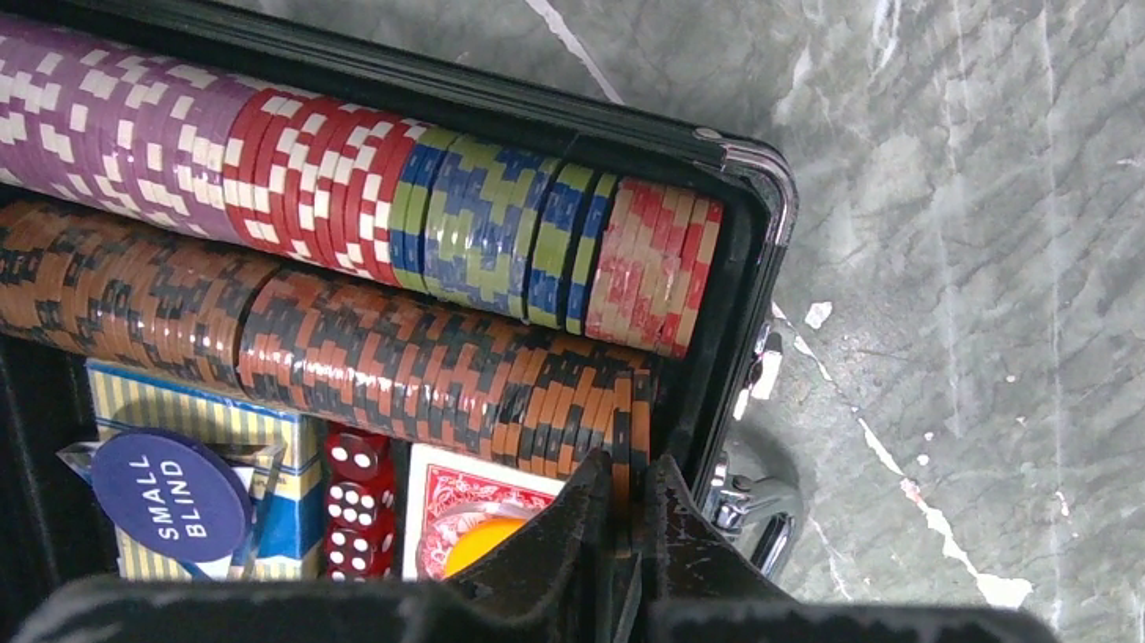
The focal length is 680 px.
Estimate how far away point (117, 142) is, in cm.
14.5
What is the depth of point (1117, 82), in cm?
16.1
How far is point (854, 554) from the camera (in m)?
0.233
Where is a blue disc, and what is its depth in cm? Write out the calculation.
Pixel: (169, 491)
Opposite edges: (95, 456), (246, 531)
Span in pixels = √((246 - 95)² + (531 - 456)²) = 169 px
Actual span ≈ 4.7 cm
Depth = focal length × actual span / span in pixels = 680 × 4.7 / 169 = 18.9 cm
